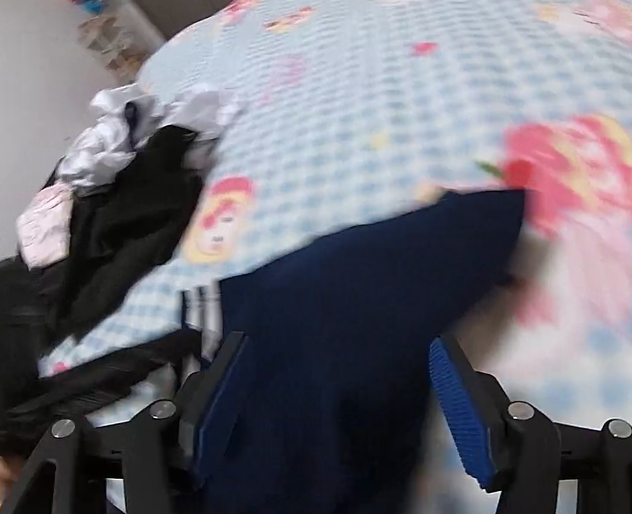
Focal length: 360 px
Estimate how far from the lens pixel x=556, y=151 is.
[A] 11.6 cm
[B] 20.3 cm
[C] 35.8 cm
[B] 20.3 cm
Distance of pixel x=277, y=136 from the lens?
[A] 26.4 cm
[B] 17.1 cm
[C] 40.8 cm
[C] 40.8 cm
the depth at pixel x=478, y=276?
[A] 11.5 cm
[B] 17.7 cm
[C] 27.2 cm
[B] 17.7 cm
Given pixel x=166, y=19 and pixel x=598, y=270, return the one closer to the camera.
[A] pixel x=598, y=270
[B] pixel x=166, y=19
[A] pixel x=598, y=270
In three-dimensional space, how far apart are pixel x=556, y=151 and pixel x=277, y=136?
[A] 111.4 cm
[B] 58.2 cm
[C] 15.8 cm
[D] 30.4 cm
[D] 30.4 cm
